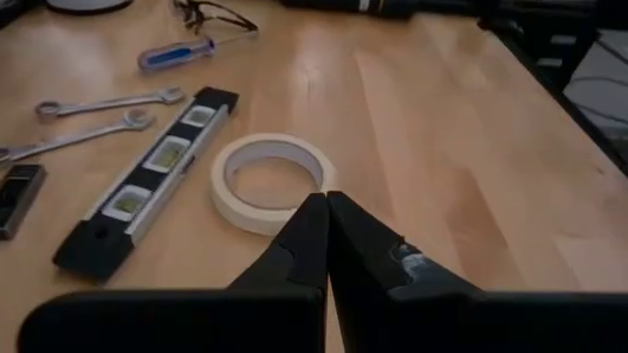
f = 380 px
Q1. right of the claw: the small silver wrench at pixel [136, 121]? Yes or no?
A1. No

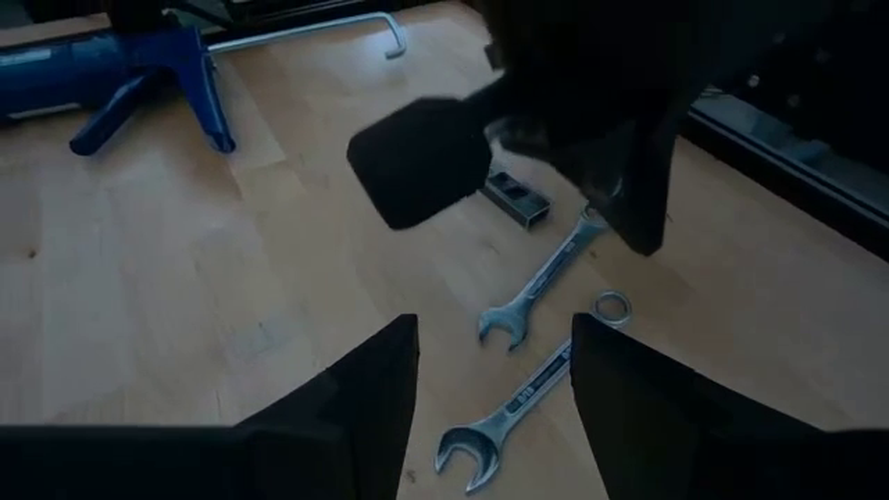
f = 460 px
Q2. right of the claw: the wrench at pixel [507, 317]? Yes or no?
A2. Yes

